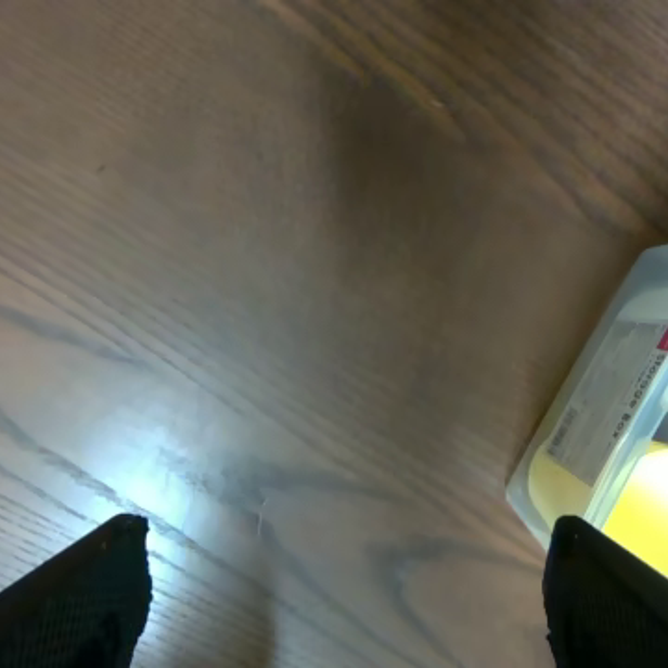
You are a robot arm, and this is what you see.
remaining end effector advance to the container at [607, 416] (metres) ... 0.15
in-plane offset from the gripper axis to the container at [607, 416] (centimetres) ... right by 12 and down by 8
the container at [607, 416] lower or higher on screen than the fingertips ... higher
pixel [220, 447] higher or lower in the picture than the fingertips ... higher
